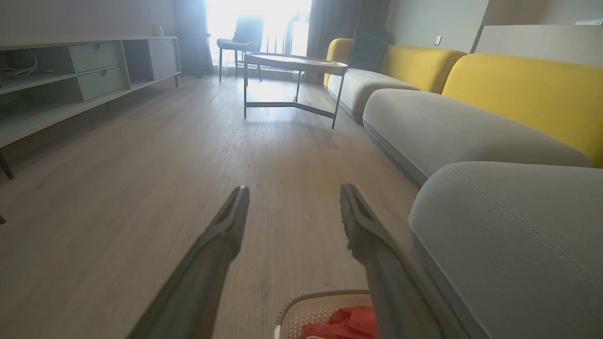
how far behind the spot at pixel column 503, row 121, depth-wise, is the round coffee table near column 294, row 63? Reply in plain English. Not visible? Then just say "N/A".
About 0.50 m further away.

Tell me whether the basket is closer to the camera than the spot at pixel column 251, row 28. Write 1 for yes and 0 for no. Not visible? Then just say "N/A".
1

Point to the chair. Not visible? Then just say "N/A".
column 242, row 36

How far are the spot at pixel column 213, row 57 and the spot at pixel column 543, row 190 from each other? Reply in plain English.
~3.56 m

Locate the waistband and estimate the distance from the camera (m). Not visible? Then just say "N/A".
N/A

